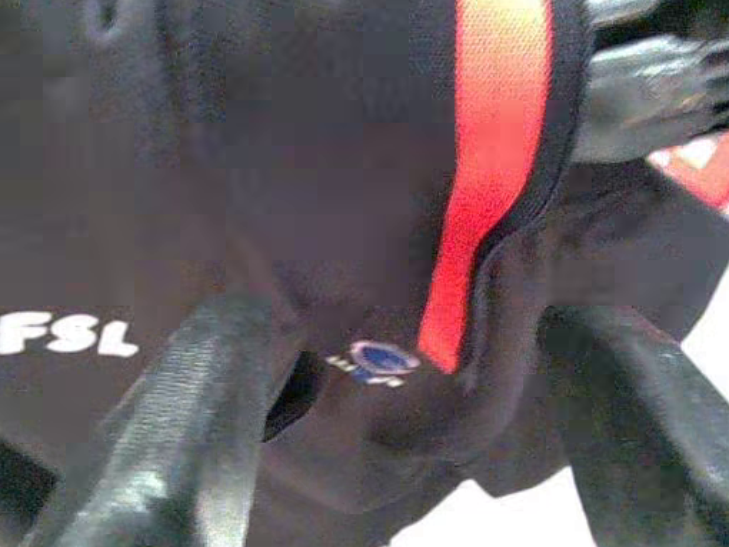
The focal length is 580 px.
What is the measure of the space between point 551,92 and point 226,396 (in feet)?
0.220

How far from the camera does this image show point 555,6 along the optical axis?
0.088m

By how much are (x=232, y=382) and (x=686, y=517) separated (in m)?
0.051

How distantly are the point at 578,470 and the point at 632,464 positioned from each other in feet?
0.059

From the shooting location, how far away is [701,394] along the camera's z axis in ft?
0.211

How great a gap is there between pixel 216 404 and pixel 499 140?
62mm

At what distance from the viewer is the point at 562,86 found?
9.1cm

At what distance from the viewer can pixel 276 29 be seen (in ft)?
0.328

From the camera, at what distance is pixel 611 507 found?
0.073 m

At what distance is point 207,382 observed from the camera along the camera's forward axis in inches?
2.63

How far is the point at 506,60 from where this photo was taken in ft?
0.295

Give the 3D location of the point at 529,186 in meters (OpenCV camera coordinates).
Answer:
(0.029, -0.015, 0.100)

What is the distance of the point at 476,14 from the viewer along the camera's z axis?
89 mm

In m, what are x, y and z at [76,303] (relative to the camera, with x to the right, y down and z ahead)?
(-0.092, 0.010, 0.184)

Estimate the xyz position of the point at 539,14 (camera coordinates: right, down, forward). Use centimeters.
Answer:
(2.7, -3.9, 8.8)

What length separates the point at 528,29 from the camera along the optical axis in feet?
0.289
